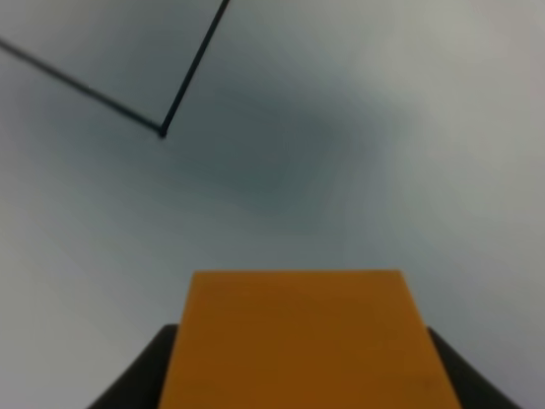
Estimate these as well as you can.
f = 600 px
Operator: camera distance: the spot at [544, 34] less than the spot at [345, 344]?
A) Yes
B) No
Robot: B)
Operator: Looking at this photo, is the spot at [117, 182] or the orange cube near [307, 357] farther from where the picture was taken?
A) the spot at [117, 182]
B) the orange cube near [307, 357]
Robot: A)
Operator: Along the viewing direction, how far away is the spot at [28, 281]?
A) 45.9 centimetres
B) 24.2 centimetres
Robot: B)
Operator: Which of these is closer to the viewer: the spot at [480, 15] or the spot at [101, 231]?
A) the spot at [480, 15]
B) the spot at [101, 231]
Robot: A)
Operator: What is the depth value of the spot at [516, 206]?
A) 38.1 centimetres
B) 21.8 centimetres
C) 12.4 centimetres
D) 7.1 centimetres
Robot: B)
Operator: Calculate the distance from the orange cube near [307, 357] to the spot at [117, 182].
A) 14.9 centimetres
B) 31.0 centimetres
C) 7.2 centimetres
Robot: A)
